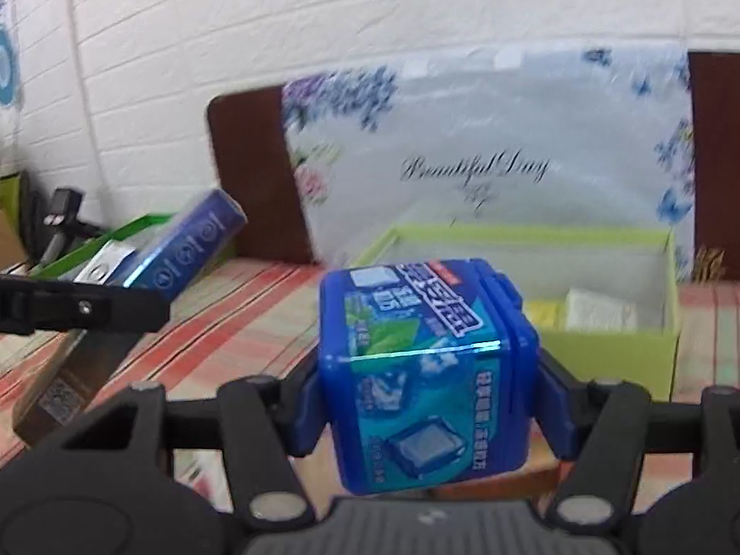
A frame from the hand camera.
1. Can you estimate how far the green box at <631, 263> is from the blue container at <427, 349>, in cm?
Approximately 38.6 cm
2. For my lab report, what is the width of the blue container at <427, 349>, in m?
Approximately 0.048 m
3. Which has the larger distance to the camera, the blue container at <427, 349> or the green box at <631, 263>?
The green box
